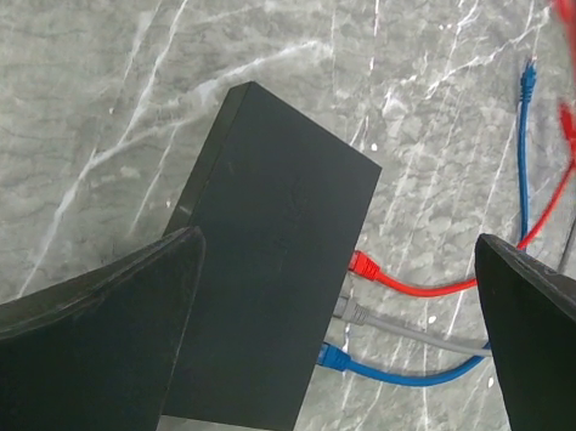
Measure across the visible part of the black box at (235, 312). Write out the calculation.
Actual size ~ 15.6 cm
Endpoints: (199, 419), (302, 116)
Size in the image = sqrt((302 - 199)**2 + (419 - 116)**2) = 320 px
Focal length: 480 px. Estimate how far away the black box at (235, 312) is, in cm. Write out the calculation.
Distance = focal length * actual size / size in the image = 480 * 15.6 / 320 = 23.4 cm
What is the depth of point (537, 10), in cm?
47.1
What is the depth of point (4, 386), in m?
0.067
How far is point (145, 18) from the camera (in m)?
0.226
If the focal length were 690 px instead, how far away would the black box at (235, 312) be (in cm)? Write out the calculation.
Distance = focal length * actual size / size in the image = 690 * 15.6 / 320 = 33.6 cm
